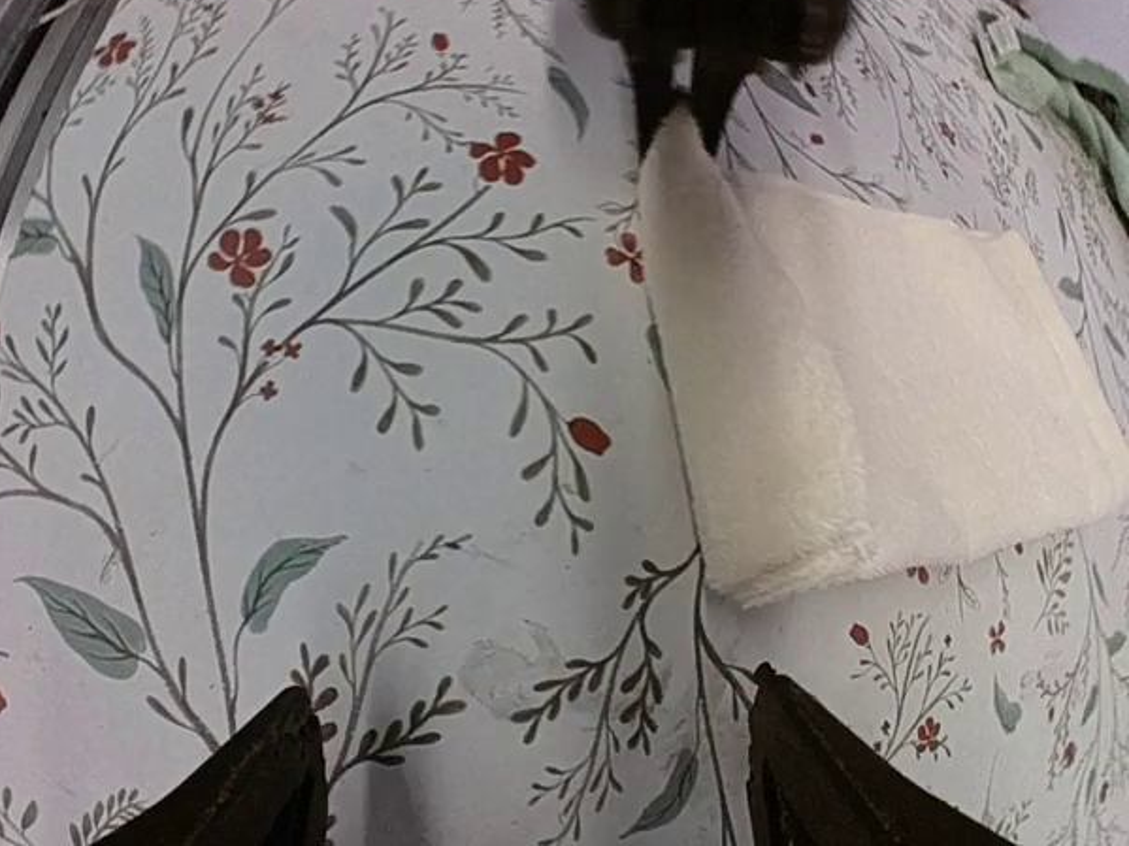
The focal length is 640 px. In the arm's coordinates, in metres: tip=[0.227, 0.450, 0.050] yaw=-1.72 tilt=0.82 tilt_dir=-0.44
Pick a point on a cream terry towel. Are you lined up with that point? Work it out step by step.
Cream terry towel: at (892, 407)
Where the gripper would land if it went straight down: (485, 689)
Error right in the picture ≈ 0.123 m
Error up in the picture ≈ 0.069 m
Picture right, in the arm's axes = (cos(yaw), sin(yaw)) = (cos(-1.72), sin(-1.72)) = (-0.149, -0.989)
Picture up, in the arm's axes = (-sin(yaw), cos(yaw)) = (0.989, -0.149)
Move = error right · picture right + error up · picture up = 0.123 · (-0.149, -0.989) + 0.069 · (0.989, -0.149) = (0.050, -0.132) m
Goal = tip + move = (0.227, 0.450) + (0.050, -0.132) = (0.277, 0.318) m
Length of the move = √(0.050² + (-0.132)²) = 0.141 m
Lined up (within 0.02 m)? 0.141 ≥ 0.02, so no
